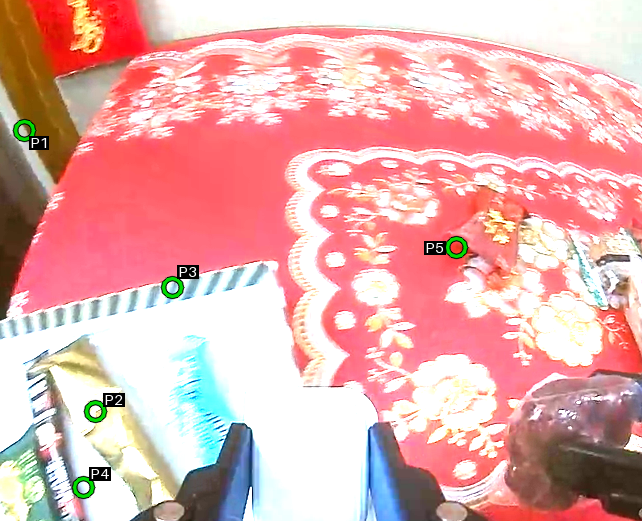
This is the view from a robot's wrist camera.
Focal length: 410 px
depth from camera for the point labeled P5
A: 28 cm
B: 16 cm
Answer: A
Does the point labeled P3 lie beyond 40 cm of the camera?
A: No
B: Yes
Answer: A
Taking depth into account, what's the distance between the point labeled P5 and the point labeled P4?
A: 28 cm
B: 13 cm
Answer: A
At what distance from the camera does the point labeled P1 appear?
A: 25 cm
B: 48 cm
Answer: B
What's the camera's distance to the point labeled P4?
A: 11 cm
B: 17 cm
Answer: B
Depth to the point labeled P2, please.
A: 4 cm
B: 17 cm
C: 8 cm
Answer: B
